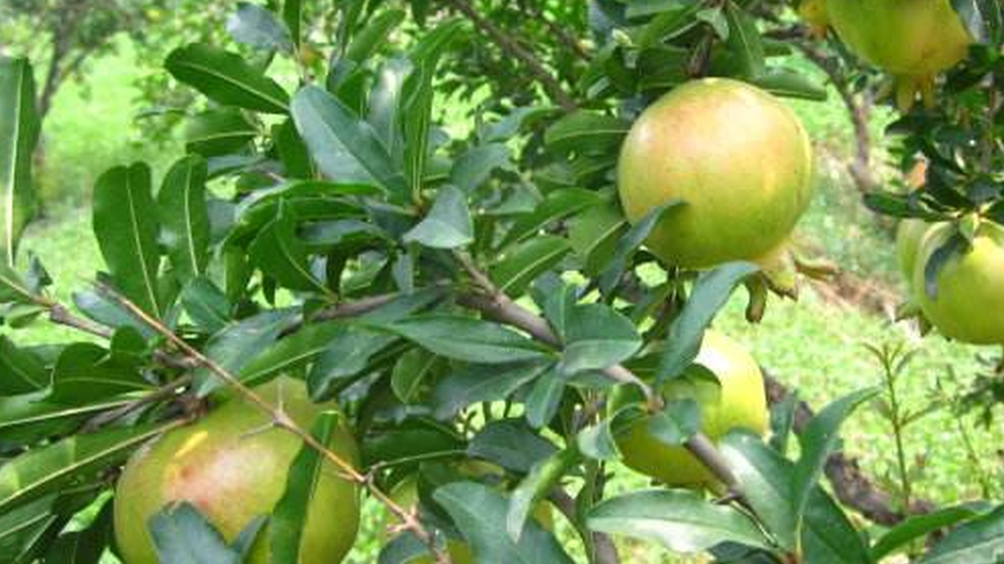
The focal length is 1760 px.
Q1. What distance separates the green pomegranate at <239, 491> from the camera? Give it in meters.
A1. About 0.624 m from the camera.

